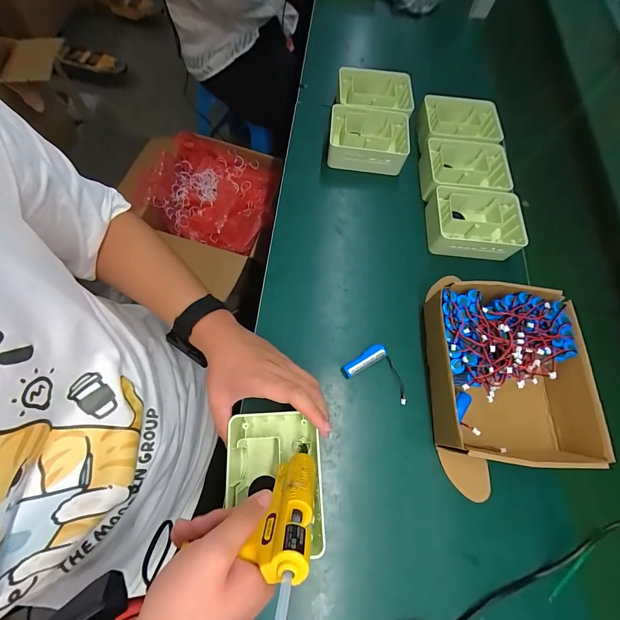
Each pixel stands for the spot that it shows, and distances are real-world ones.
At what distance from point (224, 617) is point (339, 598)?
0.185 meters

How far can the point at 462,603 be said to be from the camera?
33.1 cm

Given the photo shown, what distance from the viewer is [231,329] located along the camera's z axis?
1.254 feet

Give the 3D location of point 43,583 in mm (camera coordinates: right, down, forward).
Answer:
(-269, 275, 296)

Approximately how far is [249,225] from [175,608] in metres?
0.885

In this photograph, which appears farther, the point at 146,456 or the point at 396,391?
the point at 396,391

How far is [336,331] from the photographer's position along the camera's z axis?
440mm

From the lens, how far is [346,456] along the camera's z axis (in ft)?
1.255

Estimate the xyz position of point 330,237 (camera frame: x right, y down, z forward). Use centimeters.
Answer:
(3.4, -12.4, 50.0)

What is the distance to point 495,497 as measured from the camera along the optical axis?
1.239 feet

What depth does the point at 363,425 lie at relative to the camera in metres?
0.397

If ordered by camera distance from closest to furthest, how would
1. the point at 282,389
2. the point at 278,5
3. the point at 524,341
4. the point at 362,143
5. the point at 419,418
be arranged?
the point at 282,389
the point at 524,341
the point at 419,418
the point at 362,143
the point at 278,5

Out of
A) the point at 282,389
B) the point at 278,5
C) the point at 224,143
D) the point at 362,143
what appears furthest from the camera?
the point at 224,143

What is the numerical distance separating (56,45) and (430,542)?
1.958 metres

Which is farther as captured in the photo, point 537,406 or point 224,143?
point 224,143

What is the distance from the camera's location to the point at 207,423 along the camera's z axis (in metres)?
0.472

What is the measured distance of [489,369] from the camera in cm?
34.9

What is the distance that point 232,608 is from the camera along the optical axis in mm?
215

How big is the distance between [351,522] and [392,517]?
51mm

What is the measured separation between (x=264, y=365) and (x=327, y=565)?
0.241 m

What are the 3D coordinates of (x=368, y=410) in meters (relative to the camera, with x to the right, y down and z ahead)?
(0.080, 0.137, 0.402)

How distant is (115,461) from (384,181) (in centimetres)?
59.2

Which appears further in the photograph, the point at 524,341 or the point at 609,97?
the point at 609,97
